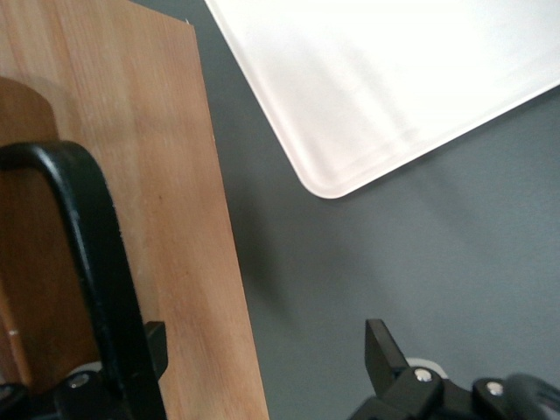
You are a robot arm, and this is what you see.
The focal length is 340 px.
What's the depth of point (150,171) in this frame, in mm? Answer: About 152 mm.
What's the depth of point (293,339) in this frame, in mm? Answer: About 410 mm.
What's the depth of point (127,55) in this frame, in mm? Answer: About 147 mm.
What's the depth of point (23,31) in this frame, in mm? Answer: About 114 mm.
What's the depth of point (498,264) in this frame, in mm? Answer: About 287 mm.
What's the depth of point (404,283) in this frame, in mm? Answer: About 330 mm.
